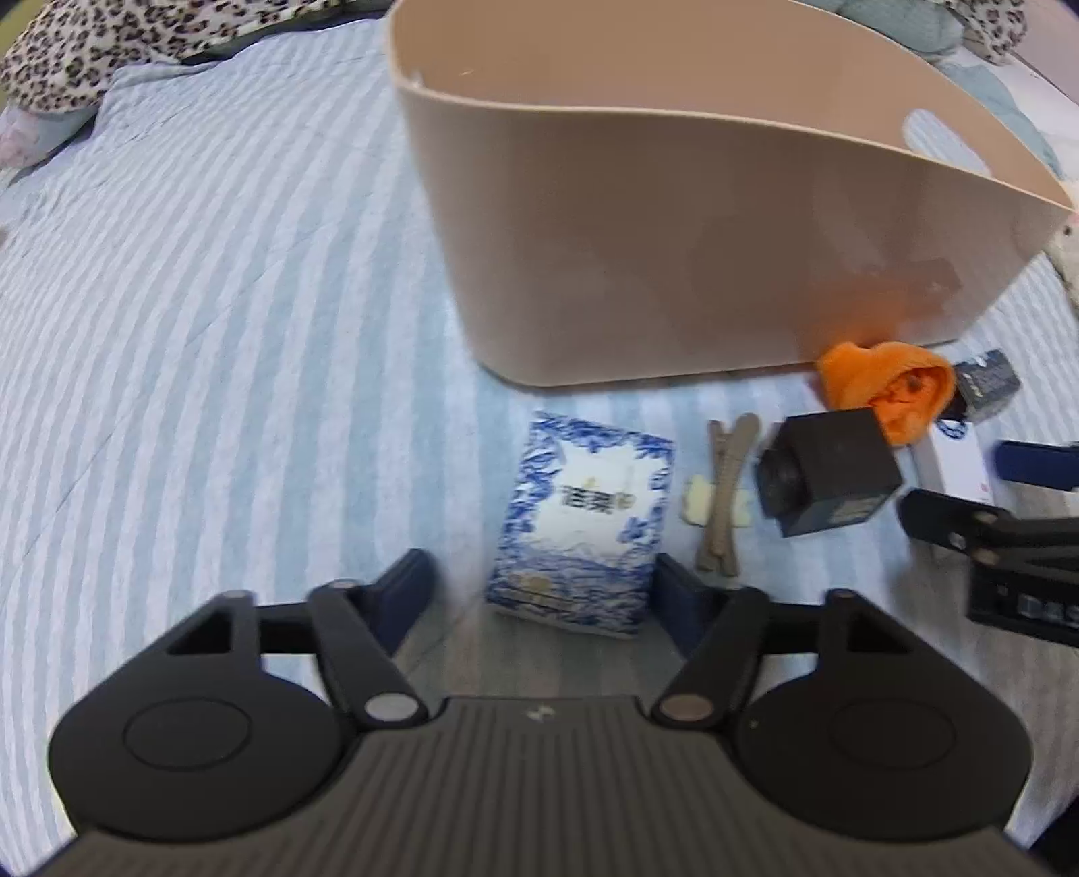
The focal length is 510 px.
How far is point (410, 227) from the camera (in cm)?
22.4
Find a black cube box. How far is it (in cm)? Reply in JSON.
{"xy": [833, 479], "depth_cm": 14.3}
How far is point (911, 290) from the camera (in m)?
0.142
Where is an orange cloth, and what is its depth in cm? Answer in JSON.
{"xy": [889, 380], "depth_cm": 16.1}
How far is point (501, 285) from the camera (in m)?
0.134
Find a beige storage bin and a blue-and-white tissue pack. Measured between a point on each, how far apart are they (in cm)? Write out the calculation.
Beige storage bin: at (674, 243), depth ≈ 11.7 cm
Blue-and-white tissue pack: at (582, 519), depth ≈ 14.8 cm
Difference in the image plane ≈ 7.6 cm
Depth difference = 14.8 - 11.7 = 3.1 cm
Total distance = √(difference in the image plane² + depth difference²) = √(7.6² + 3.1²) = 8.2 cm
